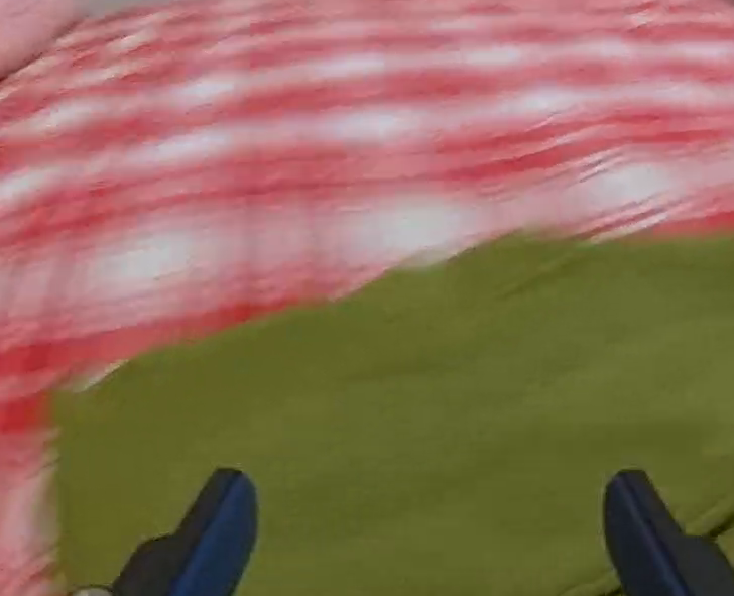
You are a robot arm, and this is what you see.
closer to viewer point column 286, row 238 vs point column 274, row 461: Point column 274, row 461.
point column 146, row 211 depth beyond point column 648, row 326: 12 cm.
point column 159, row 200 distance to camera: 40 cm.
point column 92, row 180 compared to point column 490, row 289, nearer: Point column 490, row 289.
point column 274, row 461 → point column 92, row 180 length: 31 cm.
